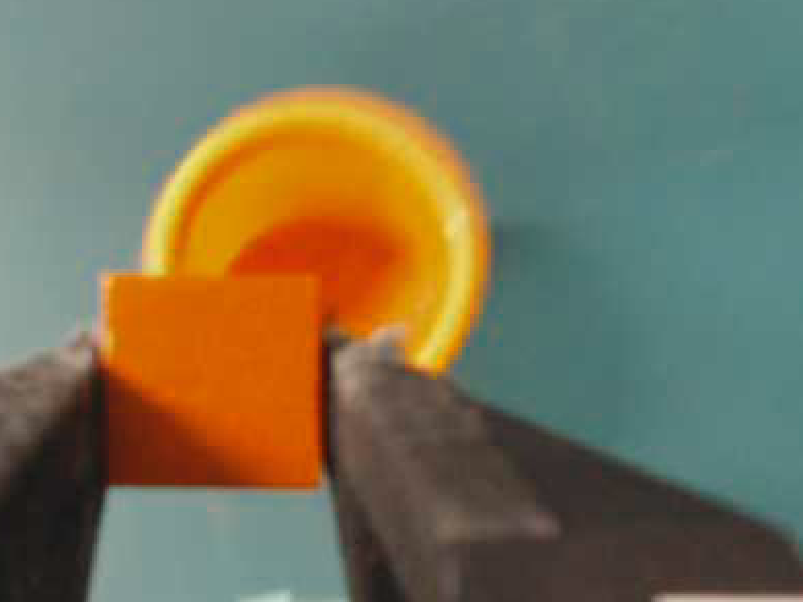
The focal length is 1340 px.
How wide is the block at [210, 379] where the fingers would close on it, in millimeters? Probably around 23 millimeters.
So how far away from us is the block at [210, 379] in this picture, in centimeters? That's 14.5 centimeters.
